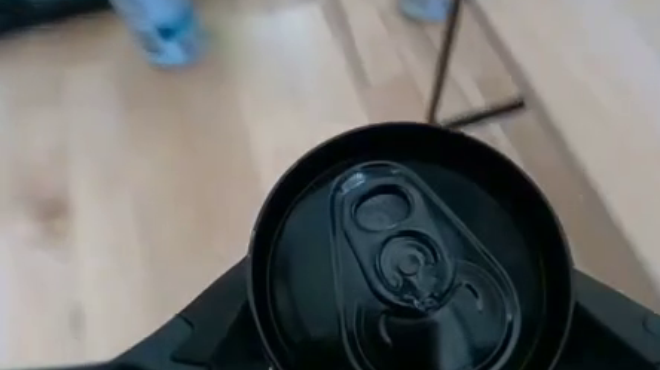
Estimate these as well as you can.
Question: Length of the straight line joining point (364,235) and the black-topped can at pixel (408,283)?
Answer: 1.2 cm

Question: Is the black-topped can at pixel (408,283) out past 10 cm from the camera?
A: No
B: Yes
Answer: A

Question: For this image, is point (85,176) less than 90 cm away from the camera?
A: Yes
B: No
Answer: A

